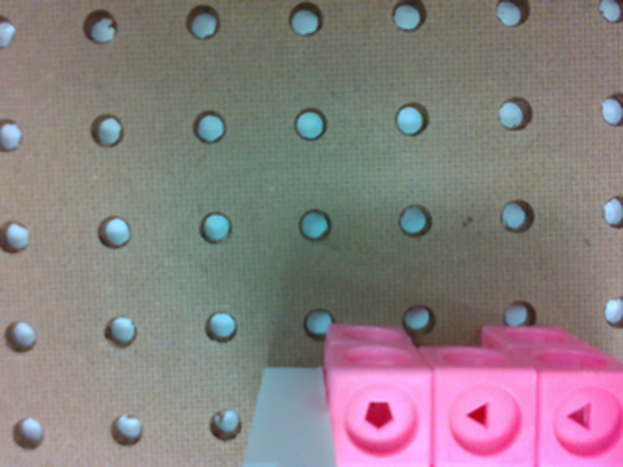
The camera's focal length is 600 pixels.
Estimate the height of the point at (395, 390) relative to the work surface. ~4.0 centimetres.
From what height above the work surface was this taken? ~15.0 centimetres.
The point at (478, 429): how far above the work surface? ~4.0 centimetres.
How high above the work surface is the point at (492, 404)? ~4.0 centimetres.
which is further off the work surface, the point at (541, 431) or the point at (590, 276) The point at (541, 431).
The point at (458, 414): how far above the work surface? ~3.9 centimetres.
